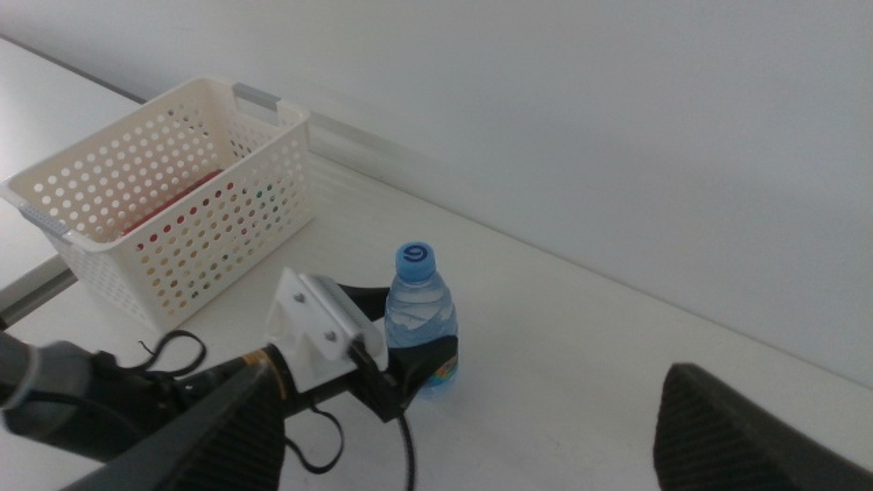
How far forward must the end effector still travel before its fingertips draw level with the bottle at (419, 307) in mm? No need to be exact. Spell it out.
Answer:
Three hundred forty-nine millimetres.
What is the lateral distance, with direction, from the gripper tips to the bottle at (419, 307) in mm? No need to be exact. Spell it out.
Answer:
Left: twenty-two millimetres.
